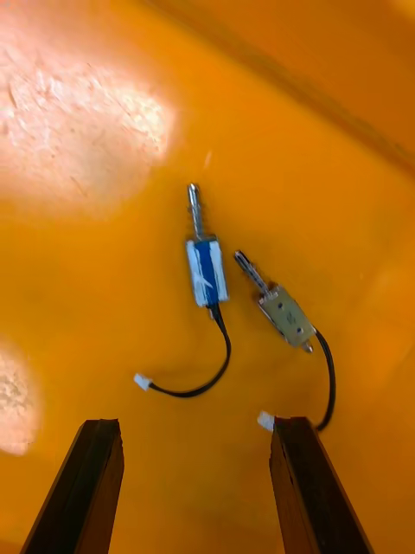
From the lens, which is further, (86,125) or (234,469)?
(234,469)

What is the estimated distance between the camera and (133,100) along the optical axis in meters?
0.146

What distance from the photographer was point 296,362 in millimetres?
181

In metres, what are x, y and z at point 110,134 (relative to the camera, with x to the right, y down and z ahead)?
(-0.039, -0.058, 0.147)

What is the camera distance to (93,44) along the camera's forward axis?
139mm

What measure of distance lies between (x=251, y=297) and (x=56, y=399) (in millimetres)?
109

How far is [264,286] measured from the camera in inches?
6.47

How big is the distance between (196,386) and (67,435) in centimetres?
7.1

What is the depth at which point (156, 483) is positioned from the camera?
0.607ft

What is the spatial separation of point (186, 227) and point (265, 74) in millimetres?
76

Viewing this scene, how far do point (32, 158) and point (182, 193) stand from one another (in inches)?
2.61

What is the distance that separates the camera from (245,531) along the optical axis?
0.200m

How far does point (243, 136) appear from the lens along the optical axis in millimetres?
154

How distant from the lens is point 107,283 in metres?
0.160

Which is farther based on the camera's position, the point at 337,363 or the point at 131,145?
the point at 337,363

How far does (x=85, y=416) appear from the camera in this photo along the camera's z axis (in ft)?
0.565

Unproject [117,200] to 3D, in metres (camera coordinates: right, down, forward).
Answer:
(-0.037, -0.031, 0.153)

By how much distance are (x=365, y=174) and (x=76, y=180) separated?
0.448 feet

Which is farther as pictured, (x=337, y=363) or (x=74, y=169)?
(x=337, y=363)

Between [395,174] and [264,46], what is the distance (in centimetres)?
8.8

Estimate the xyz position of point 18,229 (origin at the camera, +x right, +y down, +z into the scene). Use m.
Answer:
(-0.080, -0.017, 0.150)
